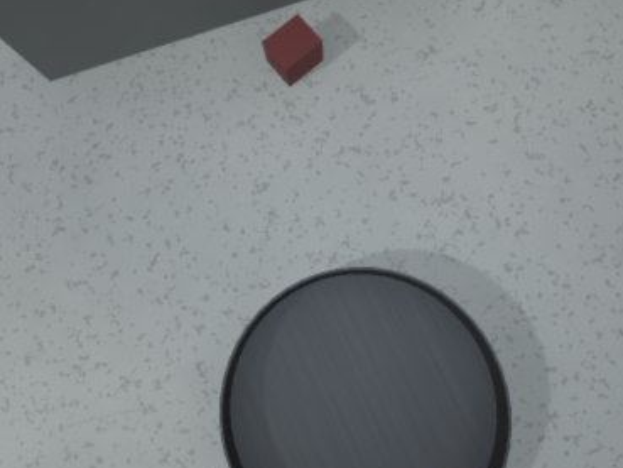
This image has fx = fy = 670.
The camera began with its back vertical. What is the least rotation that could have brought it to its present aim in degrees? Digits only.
82

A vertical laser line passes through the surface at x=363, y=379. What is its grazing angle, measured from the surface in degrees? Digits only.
90

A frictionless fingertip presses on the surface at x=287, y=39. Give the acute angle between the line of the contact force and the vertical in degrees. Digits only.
0

